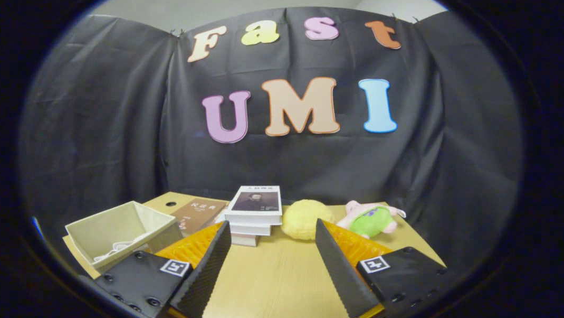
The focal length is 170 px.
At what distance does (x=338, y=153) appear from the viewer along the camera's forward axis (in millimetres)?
829

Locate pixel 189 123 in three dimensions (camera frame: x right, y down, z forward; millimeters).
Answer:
(-577, -251, 949)

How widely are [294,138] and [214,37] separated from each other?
3.327 feet

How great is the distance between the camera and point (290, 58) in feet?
2.62

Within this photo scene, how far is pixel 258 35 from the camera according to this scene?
31.96 inches

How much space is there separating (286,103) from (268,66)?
280 mm

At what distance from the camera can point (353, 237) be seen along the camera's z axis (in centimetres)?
10.7

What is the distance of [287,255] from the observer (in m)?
0.41

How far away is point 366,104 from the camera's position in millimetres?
760

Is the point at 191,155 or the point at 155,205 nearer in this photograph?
the point at 155,205

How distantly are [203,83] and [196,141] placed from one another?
42.8cm

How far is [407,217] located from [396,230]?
42.2cm

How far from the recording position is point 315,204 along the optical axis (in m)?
0.54

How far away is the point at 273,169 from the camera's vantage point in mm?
923

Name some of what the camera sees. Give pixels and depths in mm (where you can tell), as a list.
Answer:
- yellow plush [303,217]: 474 mm
- pink-and-green plush toy [371,218]: 412 mm
- wooden table [276,283]: 295 mm
- storage box [118,230]

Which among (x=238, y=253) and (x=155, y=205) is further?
(x=155, y=205)

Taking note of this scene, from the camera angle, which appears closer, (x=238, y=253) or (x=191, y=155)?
(x=238, y=253)

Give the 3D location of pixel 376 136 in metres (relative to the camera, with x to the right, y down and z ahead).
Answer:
(0.476, -0.130, 0.767)
